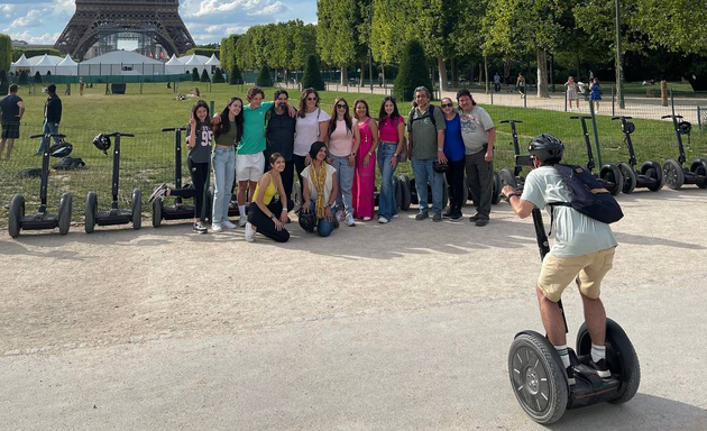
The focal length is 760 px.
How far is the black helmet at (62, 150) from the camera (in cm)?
1086.7
